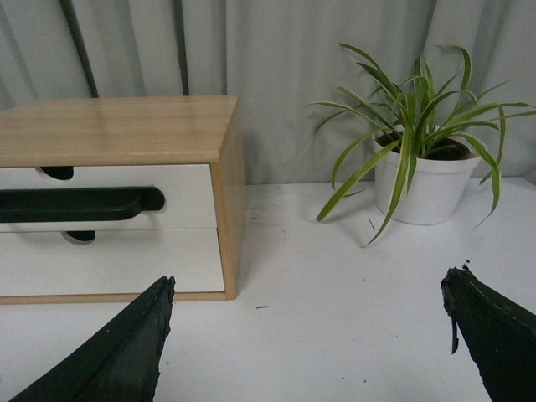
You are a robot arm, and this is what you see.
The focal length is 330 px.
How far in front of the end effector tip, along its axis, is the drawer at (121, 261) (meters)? 0.230 meters
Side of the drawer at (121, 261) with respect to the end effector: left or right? Left
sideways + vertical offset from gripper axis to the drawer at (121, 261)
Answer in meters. 0.182 meters left, 0.185 meters down
